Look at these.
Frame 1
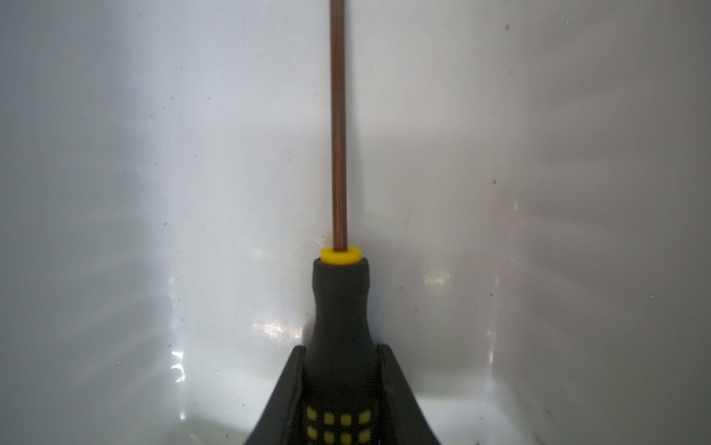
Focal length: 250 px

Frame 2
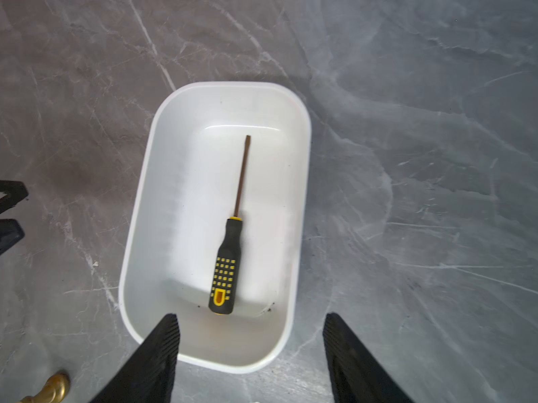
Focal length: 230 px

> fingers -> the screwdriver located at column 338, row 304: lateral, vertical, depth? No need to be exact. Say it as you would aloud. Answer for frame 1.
Zero centimetres to the left, three centimetres up, zero centimetres back.
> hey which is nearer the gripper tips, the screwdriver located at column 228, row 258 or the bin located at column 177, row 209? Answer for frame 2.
The screwdriver.
